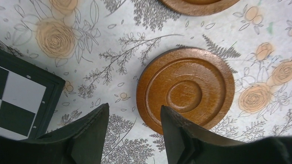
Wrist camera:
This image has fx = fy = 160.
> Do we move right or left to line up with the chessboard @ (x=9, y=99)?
I'm going with left.
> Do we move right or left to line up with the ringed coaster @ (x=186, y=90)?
I'm going with right.
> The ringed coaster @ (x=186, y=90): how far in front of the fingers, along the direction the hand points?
3.3 cm more.
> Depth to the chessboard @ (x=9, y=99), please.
I'd estimate 16.3 cm.
